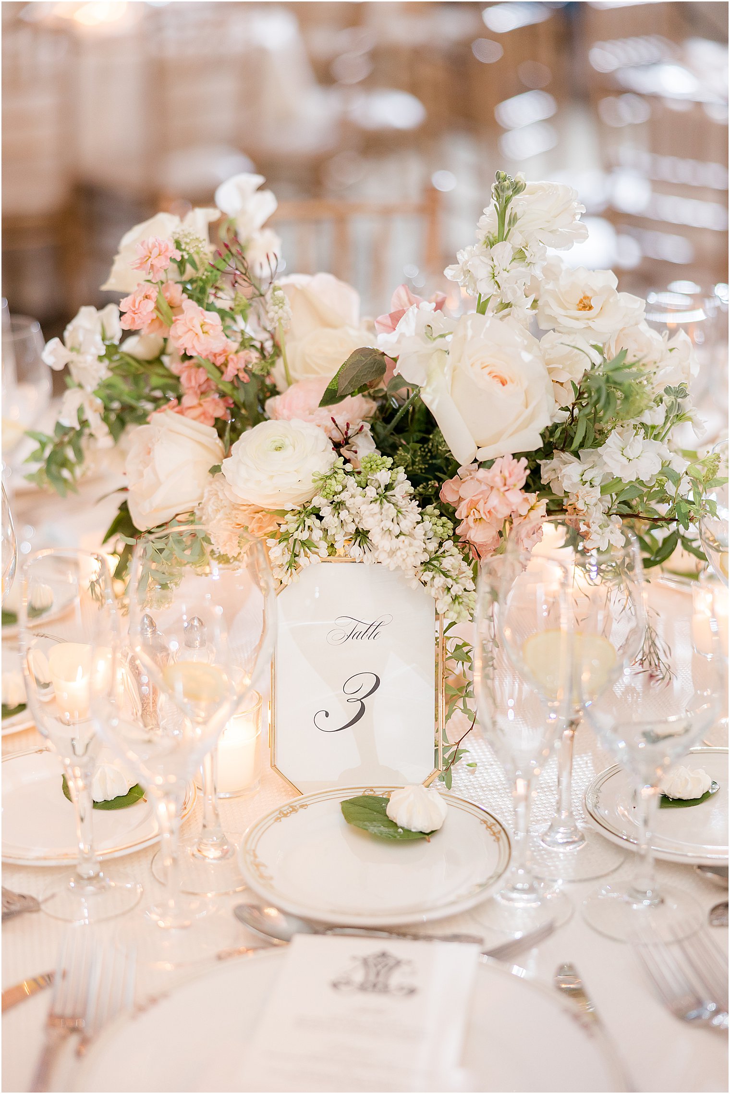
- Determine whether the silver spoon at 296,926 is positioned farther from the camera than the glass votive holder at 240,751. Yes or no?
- no
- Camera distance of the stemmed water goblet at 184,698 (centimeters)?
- approx. 83.8 cm
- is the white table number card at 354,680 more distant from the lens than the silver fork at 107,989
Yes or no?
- yes
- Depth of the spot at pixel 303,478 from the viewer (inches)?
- approx. 36.5 in
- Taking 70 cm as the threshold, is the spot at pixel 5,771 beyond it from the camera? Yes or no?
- yes
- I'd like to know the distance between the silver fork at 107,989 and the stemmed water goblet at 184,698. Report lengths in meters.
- approx. 0.167 m
